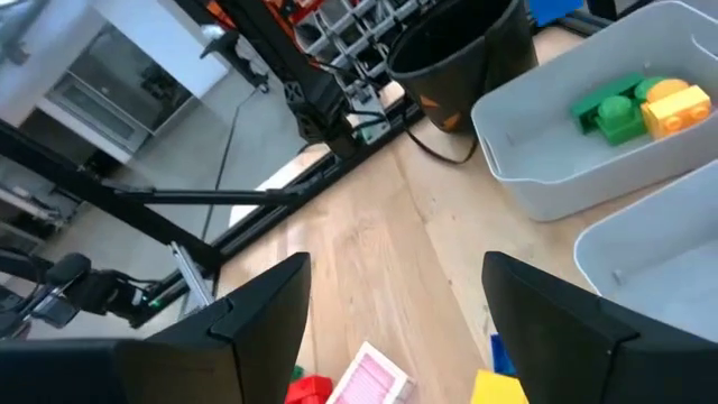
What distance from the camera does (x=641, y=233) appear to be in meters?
0.251

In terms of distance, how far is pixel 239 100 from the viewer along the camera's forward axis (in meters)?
4.675

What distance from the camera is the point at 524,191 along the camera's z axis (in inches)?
12.71

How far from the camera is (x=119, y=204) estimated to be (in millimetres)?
603

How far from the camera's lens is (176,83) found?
4.974 m

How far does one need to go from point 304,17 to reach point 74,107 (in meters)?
4.468

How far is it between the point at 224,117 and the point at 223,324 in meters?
5.007

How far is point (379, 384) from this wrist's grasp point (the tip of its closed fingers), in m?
0.284

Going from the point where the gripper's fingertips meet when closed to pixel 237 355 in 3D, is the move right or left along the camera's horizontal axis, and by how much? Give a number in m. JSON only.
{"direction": "left", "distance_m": 0.031}

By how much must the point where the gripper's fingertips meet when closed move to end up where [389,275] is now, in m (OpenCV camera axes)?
(0.025, 0.069, 0.335)

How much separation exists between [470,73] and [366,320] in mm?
301

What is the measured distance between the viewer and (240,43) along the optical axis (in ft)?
7.823

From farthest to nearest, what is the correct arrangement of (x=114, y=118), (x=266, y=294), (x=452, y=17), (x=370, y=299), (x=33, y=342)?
(x=114, y=118) → (x=452, y=17) → (x=370, y=299) → (x=266, y=294) → (x=33, y=342)

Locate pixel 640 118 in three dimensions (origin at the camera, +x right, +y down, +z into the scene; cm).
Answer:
(25.9, -8.0, 33.2)

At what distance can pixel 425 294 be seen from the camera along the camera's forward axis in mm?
395

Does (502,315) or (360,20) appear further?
(360,20)

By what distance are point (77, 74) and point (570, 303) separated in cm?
616.7

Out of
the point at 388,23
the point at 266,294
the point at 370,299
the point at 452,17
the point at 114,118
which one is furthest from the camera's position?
the point at 114,118

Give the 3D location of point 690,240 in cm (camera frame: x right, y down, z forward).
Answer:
(23.8, 2.6, 25.9)

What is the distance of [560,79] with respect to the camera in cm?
37.7

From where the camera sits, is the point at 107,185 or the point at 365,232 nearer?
the point at 365,232

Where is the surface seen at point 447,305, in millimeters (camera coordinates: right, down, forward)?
(89, 104, 372)

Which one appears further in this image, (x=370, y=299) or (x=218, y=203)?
(x=218, y=203)

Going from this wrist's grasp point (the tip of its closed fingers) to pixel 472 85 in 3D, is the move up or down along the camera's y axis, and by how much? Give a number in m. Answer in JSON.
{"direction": "up", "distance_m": 0.150}

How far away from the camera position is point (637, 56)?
355 millimetres

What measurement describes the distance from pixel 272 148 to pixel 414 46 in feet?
9.276

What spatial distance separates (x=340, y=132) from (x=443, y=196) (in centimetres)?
22.8
